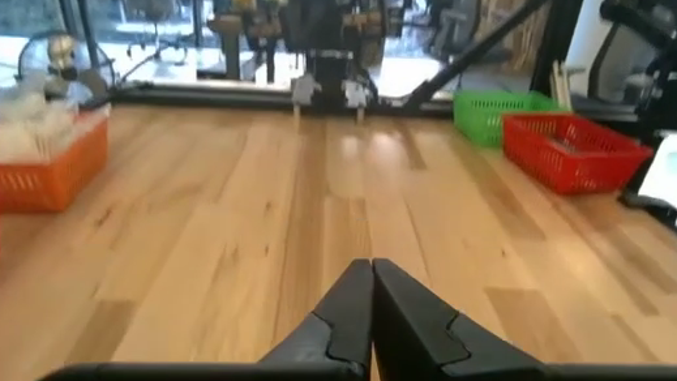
When the point at column 307, row 227 and the point at column 651, row 206 are compared by distance to the camera, the closer is the point at column 307, row 227.
When the point at column 564, row 326 and the point at column 432, row 192 are compared by distance to the camera, the closer is the point at column 564, row 326.
When the point at column 213, row 119 and the point at column 282, row 204 are compared by distance to the camera, the closer is the point at column 282, row 204.
